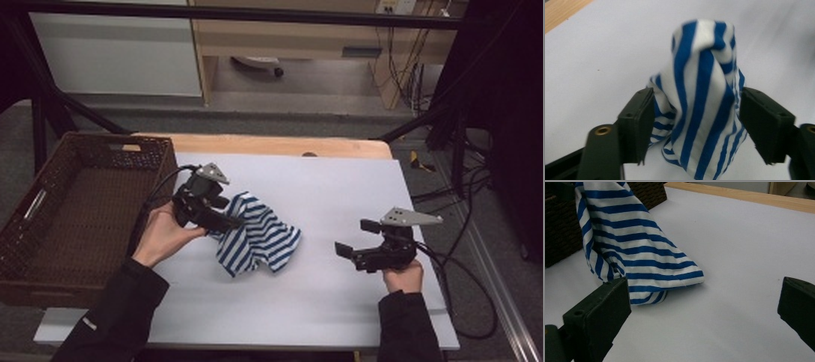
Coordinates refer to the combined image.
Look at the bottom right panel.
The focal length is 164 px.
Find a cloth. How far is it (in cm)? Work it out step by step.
Location: (638, 252)
Opposite edges: (591, 272), (652, 220)
Apparent size = sqrt((652 - 591)**2 + (272 - 220)**2) = 80 px
True size ~ 11.7 cm
Depth = focal length * true size / apparent size = 164 * 11.7 / 80 = 24.0 cm
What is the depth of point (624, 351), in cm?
20.6
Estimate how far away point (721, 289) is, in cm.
24.1
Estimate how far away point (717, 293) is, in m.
0.24
